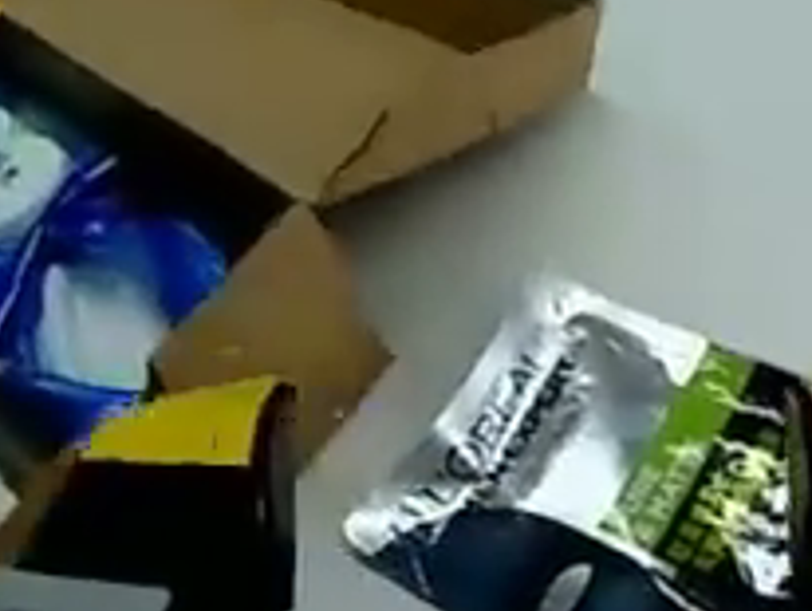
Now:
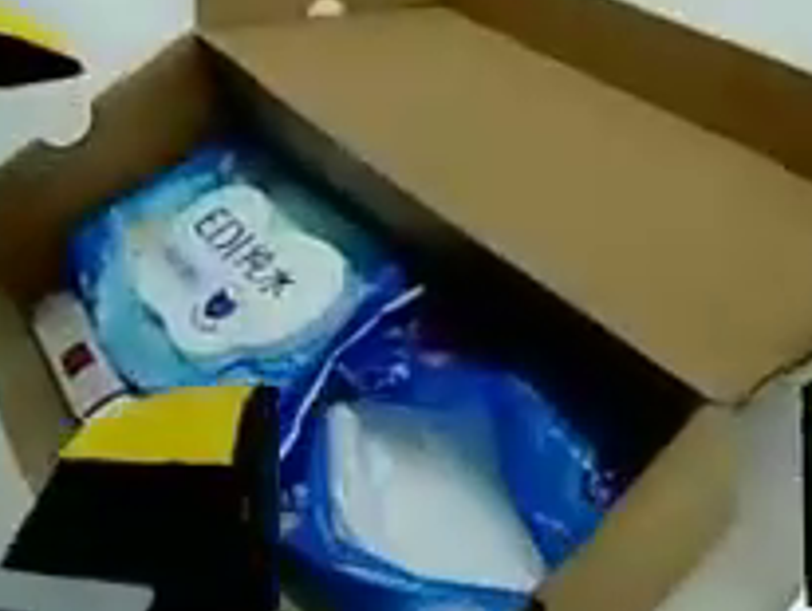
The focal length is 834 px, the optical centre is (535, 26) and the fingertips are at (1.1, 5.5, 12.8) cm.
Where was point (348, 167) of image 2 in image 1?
[69, 73]
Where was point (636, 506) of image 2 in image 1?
[231, 287]
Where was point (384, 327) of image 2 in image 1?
[86, 196]
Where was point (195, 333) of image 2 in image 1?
out of view
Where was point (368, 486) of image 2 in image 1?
[71, 327]
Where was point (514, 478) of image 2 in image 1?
[170, 302]
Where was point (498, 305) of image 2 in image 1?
[166, 161]
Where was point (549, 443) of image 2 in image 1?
[209, 275]
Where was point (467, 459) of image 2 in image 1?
[142, 295]
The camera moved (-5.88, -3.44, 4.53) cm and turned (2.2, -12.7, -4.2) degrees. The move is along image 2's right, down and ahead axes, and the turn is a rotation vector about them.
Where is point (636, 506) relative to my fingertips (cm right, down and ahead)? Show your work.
In image 1: (231, 287)
Lens distortion: too large to triangulate
Depth by eye ≈ 15.7 cm
Right of the camera ≈ 2.2 cm
Down from the camera ≈ 10.3 cm
Offset = (right, down, depth) - fingertips = (2.2, 10.3, 15.7) - (1.1, 5.5, 12.8) = (1.1, 4.8, 2.9) cm
Between the fingers? no
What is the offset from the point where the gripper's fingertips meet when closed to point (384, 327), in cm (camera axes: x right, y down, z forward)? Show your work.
In image 1: (86, 196)
Lens distortion: large, but it mostly cancels out here
Without the rotation = (86, 196) rotated by (-2.2, 12.7, 4.2) degrees = (289, 189)
Parallax in y = 189 - 327 = -138 px
Pixels from centre = 189 - 26 = 163 px
Depth = (focal length · move down - pixels from centre · move ahead) / parallax = (834 · (-3.44) - 163 · 4.53) / (-138) = (-2868.96 - 738.39) / (-138) = -3607.35 / (-138) = 26.1 cm
Right of the camera ≈ -5.0 cm
Down from the camera ≈ 10.1 cm
Offset = (right, down, depth) - fingertips = (-5.0, 10.1, 26.1) - (1.1, 5.5, 12.8) = (-6.1, 4.6, 13.3) cm
Between the fingers? no
